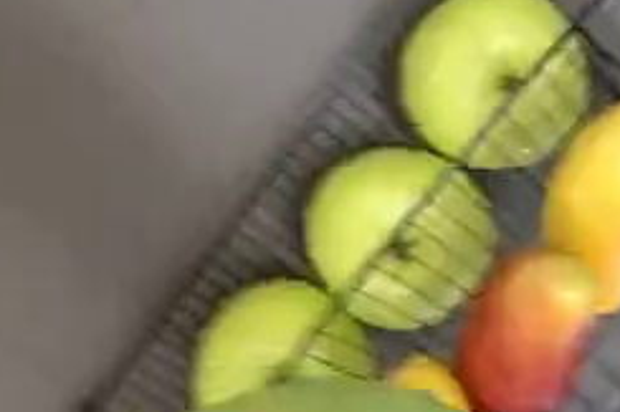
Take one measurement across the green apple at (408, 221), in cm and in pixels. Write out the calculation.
True span ≈ 10.2 cm
Edge pixels: (338, 292), (459, 171)
Apparent span = √((459 − 338)² + (292 − 171)²) = 171 px
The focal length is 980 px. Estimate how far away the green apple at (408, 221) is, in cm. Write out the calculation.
Depth = focal length × true span ÷ apparent span = 980 × 10.2 ÷ 171 = 58.5 cm
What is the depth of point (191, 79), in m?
0.629
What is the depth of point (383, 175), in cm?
57.7
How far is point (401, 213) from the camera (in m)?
0.569
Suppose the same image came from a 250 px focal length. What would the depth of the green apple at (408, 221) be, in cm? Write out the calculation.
Depth = focal length × true span ÷ apparent span = 250 × 10.2 ÷ 171 = 14.9 cm
